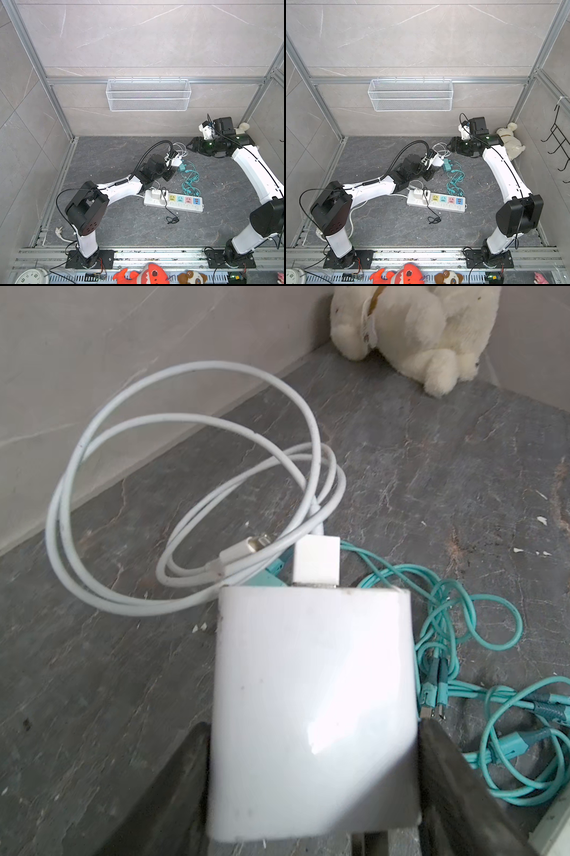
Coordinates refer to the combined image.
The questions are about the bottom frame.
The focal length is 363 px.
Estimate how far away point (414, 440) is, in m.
0.43
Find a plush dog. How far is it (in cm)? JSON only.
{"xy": [411, 318], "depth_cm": 40.5}
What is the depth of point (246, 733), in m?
0.08
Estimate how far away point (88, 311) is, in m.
0.35
